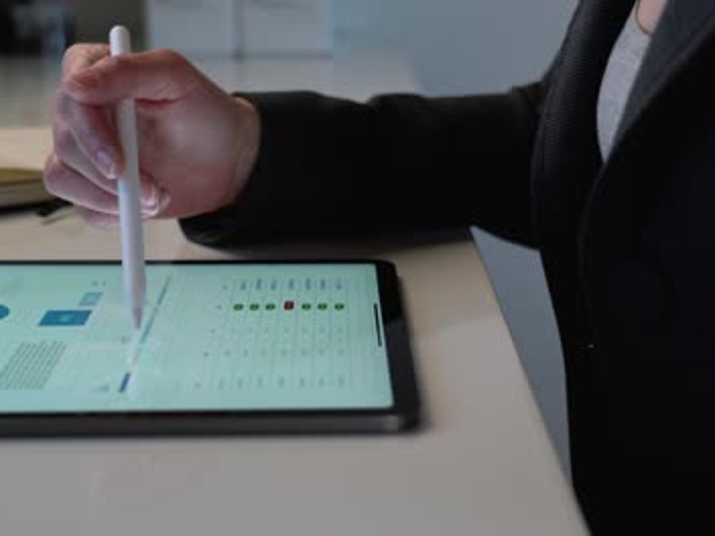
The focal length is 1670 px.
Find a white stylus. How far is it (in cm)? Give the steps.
Location: (131, 193)
Edge pixels: (120, 27), (137, 327)
Size in pixels = sqrt((137 - 120)**2 + (327 - 27)**2) = 300 px
Actual size ~ 15.8 cm
Depth = focal length * actual size / size in pixels = 1670 * 15.8 / 300 = 88.0 cm
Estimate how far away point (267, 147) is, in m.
1.061
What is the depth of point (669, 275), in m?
0.925
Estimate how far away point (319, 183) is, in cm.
107.3
